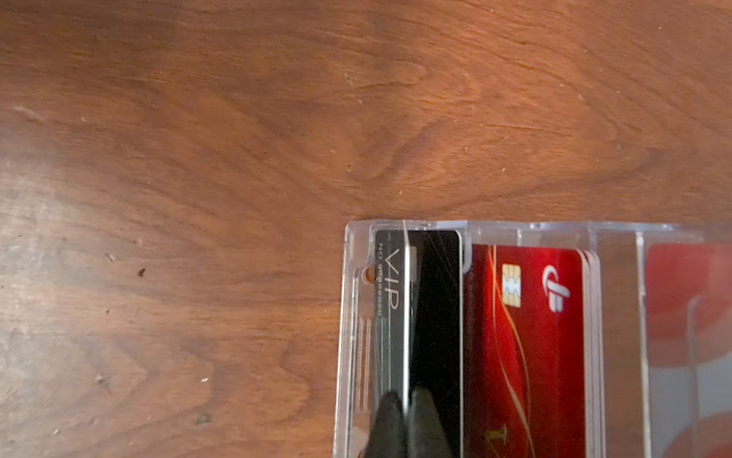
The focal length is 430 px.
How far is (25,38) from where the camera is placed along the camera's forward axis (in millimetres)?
160

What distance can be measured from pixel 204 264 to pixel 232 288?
0.013m

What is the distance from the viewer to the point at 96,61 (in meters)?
0.162

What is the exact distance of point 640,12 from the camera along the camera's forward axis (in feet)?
0.630

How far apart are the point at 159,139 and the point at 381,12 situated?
10.0 centimetres

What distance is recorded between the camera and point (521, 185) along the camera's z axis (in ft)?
0.599

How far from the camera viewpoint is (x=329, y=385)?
172 millimetres

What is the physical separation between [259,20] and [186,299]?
10.3 cm

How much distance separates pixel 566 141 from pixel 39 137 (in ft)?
0.680

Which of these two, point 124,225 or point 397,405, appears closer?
point 397,405

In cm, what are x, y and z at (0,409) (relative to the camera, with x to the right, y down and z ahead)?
(-11.7, 5.3, 15.9)

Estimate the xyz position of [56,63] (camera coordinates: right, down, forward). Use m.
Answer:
(-0.111, -0.057, 0.161)

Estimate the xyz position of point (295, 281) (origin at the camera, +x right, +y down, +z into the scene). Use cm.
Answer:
(-2.6, 1.8, 17.0)

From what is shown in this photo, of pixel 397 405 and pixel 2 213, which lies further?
pixel 2 213

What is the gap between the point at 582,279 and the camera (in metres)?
0.104

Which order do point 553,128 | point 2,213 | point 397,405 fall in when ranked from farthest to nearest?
point 553,128, point 2,213, point 397,405

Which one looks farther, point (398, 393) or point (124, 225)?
point (124, 225)

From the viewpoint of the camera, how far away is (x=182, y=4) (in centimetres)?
16.6

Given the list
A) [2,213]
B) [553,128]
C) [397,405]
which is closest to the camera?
[397,405]

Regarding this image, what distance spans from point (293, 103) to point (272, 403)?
10.5 centimetres

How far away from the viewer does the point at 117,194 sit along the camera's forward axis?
16.3cm

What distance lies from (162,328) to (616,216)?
7.49 inches

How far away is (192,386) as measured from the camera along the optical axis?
16.6 centimetres
